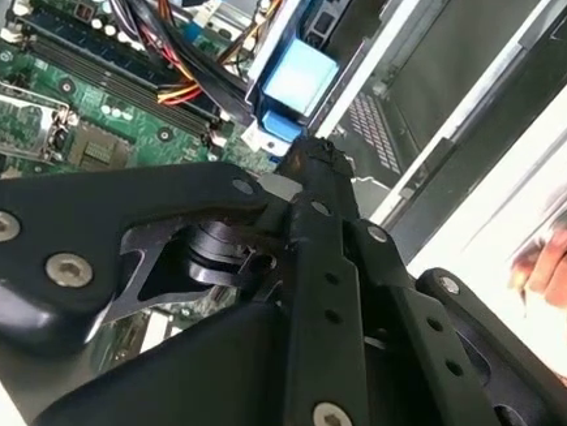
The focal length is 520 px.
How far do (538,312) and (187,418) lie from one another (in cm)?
43.1

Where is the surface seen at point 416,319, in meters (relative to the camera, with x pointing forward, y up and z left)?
(0.092, -0.019, -0.023)

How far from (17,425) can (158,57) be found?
0.892ft

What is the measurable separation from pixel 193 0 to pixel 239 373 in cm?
13.5

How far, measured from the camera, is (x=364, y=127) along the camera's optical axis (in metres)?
0.29

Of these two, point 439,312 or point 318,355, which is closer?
point 318,355

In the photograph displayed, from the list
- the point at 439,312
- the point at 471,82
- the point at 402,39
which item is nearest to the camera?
the point at 439,312

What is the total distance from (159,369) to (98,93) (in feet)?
1.10

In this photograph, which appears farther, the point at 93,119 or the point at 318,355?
the point at 93,119

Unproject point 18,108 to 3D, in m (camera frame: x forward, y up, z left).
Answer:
(0.370, 0.076, 0.192)

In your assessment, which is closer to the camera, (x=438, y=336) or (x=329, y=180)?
(x=438, y=336)

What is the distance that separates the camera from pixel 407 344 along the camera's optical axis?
0.09 meters

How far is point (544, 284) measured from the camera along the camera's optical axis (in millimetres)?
421

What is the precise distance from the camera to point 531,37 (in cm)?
19.1

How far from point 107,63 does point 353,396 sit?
0.32 meters

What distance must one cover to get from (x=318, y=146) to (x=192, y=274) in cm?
6.5

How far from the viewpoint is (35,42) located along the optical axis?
33.8cm

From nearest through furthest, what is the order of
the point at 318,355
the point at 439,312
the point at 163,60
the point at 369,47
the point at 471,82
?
the point at 318,355, the point at 439,312, the point at 369,47, the point at 471,82, the point at 163,60

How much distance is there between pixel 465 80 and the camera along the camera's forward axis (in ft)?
0.86

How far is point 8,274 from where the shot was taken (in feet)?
0.21

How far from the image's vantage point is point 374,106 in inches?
13.42

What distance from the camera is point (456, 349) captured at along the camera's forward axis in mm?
89

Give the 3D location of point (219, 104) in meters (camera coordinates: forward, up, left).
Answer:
(0.287, 0.060, 0.036)
